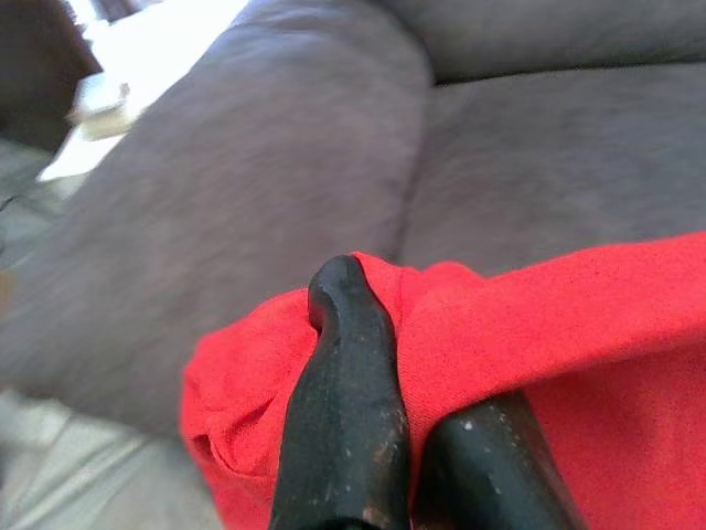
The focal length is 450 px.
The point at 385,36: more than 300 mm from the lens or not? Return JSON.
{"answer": true}
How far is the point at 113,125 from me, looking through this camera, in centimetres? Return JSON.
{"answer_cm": 86}
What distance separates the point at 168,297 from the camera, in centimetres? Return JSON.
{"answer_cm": 29}
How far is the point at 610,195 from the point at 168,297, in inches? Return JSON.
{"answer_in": 15}
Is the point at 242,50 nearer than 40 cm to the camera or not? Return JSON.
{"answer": false}
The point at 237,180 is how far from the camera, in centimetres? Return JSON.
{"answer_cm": 35}
